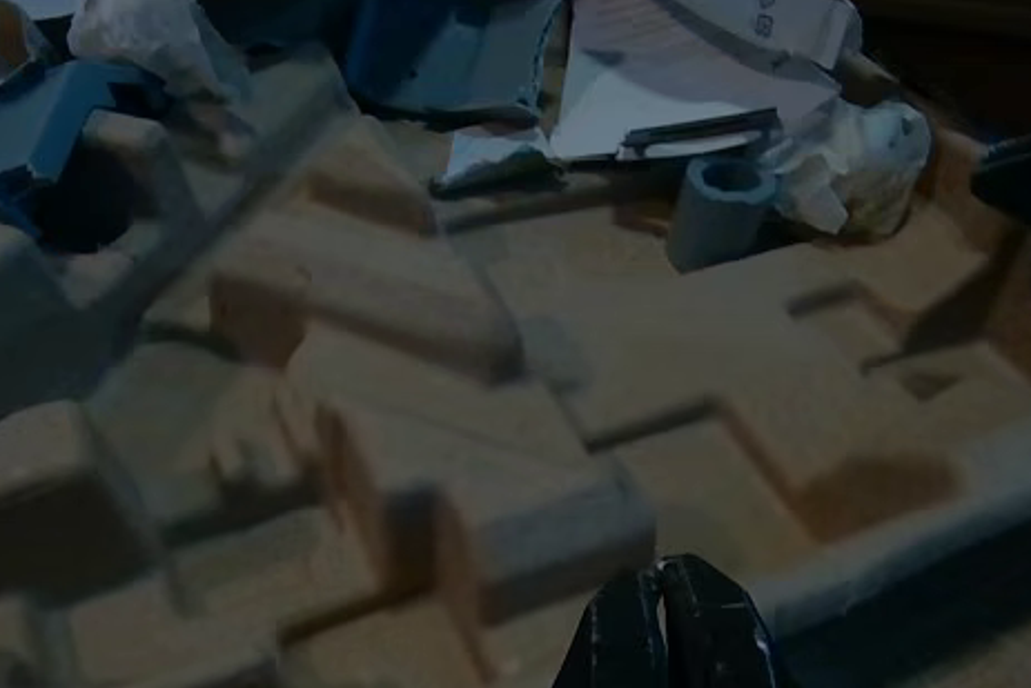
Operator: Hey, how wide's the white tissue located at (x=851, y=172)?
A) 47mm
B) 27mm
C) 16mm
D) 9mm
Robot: A) 47mm
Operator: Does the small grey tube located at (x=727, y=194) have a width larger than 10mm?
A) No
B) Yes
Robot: B) Yes
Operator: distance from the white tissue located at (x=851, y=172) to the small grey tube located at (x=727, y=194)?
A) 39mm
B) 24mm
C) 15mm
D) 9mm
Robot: A) 39mm
